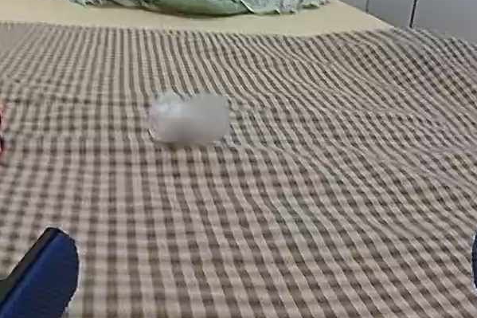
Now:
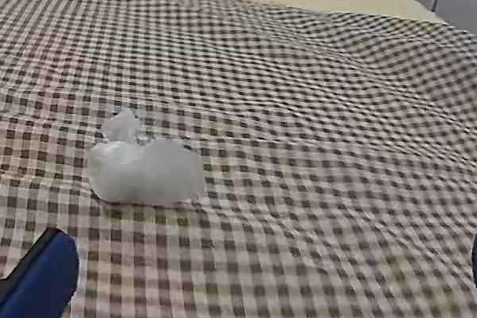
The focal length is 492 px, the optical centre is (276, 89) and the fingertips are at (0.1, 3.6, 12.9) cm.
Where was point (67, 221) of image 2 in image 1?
[139, 172]
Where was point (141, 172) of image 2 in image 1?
[188, 117]
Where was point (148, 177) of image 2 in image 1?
[193, 121]
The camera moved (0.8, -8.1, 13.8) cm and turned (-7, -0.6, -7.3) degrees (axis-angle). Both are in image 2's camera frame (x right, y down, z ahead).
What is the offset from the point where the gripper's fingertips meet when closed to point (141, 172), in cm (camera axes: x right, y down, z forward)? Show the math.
Same point in image 1: (188, 117)
Lens distortion: small
Without the rotation = (188, 117) rotated by (7, 0.6, 7.3) degrees = (194, 46)
Disparity in y = 46 − 172 = -126 px
Pixels from centre = 46 − 89 = -43 px
Depth = (focal length × move down − pixels from centre × move ahead) / disparity = (492 × (-8.1) − (-43) × 13.8) / (-126) = (-3985.2 − (-593.4)) / (-126) = -3391.8 / (-126) = 26.9 cm
Right of the camera ≈ -7.7 cm
Down from the camera ≈ 4.7 cm
Offset = (right, down, depth) − fingertips = (-7.7, 4.7, 26.9) − (0.1, 3.6, 12.9) = (-7.8, 1.1, 14.0) cm
Between the fingers? no
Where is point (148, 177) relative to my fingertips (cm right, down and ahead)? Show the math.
Same point in image 1: (193, 121)
Lens distortion: small
Without the rotation = (193, 121) rotated by (7, 0.6, 7.3) degrees = (199, 50)
Disparity in y = 50 − 177 = -127 px
Pixels from centre = 50 − 89 = -39 px
Depth = (focal length × move down − pixels from centre × move ahead) / disparity = (492 × (-8.1) − (-39) × 13.8) / (-127) = (-3985.2 − (-538.2)) / (-127) = -3447 / (-127) = 27.1 cm
Right of the camera ≈ -7.3 cm
Down from the camera ≈ 5.0 cm
Offset = (right, down, depth) − fingertips = (-7.3, 5.0, 27.1) − (0.1, 3.6, 12.9) = (-7.4, 1.4, 14.2) cm
Between the fingers? no
